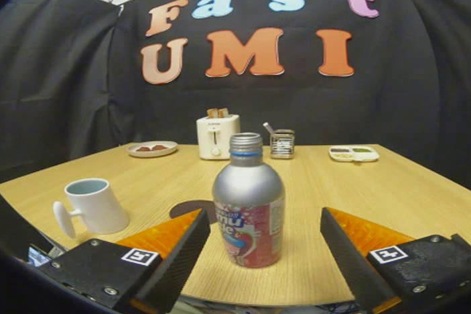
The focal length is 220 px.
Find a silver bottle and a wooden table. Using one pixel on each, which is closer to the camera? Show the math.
Silver bottle: at (248, 201), depth ~ 18.0 cm
Wooden table: at (393, 194), depth ~ 36.0 cm
Comparison: 18.0 < 36.0
Closer to the camera: silver bottle
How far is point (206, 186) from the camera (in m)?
0.479
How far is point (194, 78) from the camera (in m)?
0.991
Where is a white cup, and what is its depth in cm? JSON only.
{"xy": [93, 206], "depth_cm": 21.6}
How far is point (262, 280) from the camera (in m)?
0.179
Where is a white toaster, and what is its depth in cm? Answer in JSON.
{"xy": [217, 135], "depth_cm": 70.2}
